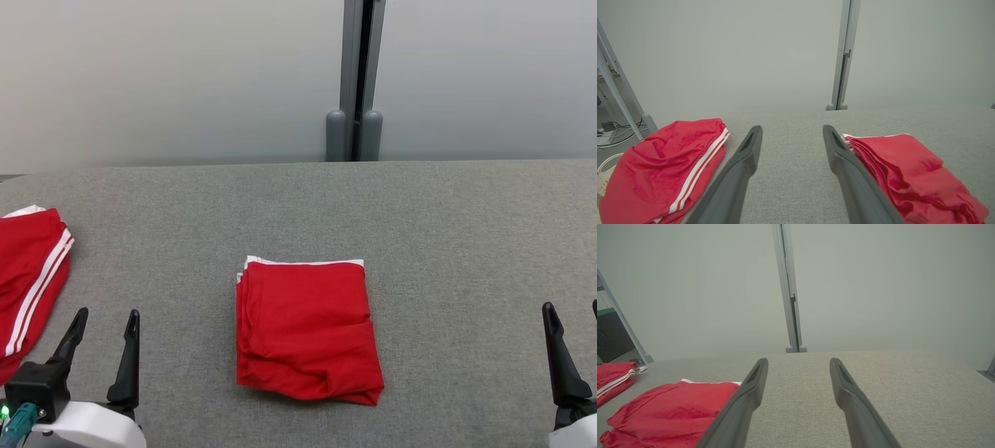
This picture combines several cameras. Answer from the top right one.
depth from camera for the garment at (911,173)
A: 189 mm
B: 1587 mm
C: 781 mm
D: 384 mm
A
depth from camera for the surface at (935,171)
A: 134 mm
B: 85 mm
C: 212 mm
D: 53 mm
C
depth from camera for the surface at (869,80)
A: 163 mm
B: 1633 mm
C: 758 mm
D: 352 mm
C
depth from camera for the surface at (798,14)
A: 600 mm
B: 283 mm
C: 1271 mm
A
depth from camera for the surface at (727,34)
A: 617 mm
B: 371 mm
C: 223 mm
A
depth from camera for the surface at (926,58)
A: 1198 mm
B: 713 mm
C: 425 mm
D: 253 mm
B
Is distance camera to the surface at (796,62) smaller than 430 mm?
A: No
B: Yes
A
What's the z-distance of the surface at (690,74) from the camera?
A: 297 mm
B: 1043 mm
C: 451 mm
D: 686 mm
D
